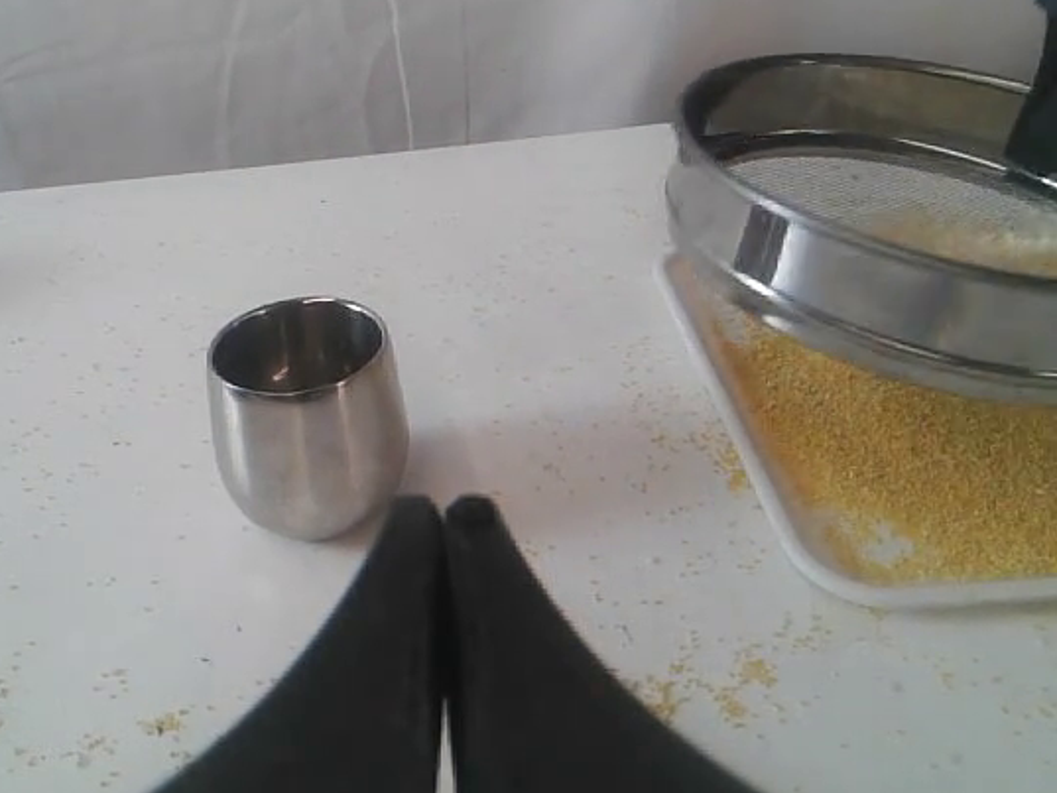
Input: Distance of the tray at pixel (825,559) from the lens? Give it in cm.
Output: 35.2 centimeters
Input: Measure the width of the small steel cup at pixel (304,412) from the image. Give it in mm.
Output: 71 millimeters
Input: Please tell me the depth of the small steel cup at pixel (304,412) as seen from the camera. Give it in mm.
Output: 332 millimeters
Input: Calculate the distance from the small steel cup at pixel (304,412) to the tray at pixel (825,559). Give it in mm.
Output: 195 millimeters
